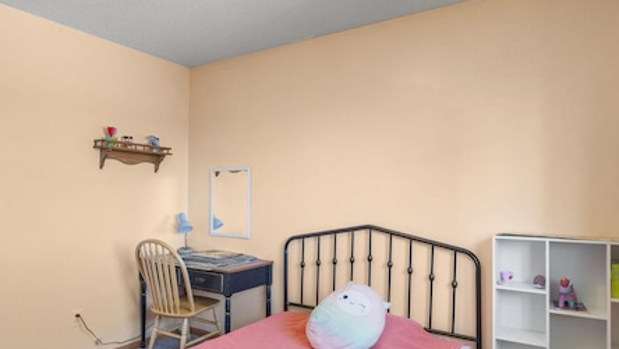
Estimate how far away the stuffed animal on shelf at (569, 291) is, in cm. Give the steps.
Edges: (566, 276), (566, 309)
Actual size ~ 16.4 cm
Size in pixels = 309 - 276 = 33 px
Focal length ~ 410 px
Depth = focal length * actual size / size in pixels = 410 * 16.4 / 33 = 203.8 cm
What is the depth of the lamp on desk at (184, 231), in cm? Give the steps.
Edges: (183, 211), (186, 252)
Actual size ~ 36.7 cm
Size in pixels = sqrt((186 - 183)**2 + (252 - 211)**2) = 41 px
Depth = focal length * actual size / size in pixels = 410 * 36.7 / 41 = 367.0 cm
